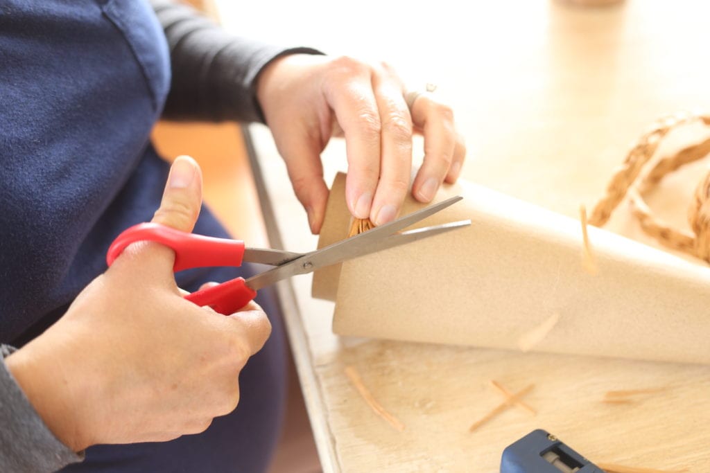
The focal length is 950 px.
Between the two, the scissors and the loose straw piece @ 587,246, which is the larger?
The scissors.
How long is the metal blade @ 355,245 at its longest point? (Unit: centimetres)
Roughly 10.8 cm.
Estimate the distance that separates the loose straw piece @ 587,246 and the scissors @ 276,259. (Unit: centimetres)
Roughly 14.9 cm.
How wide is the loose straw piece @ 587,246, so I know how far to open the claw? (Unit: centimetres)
Roughly 0.4 cm.
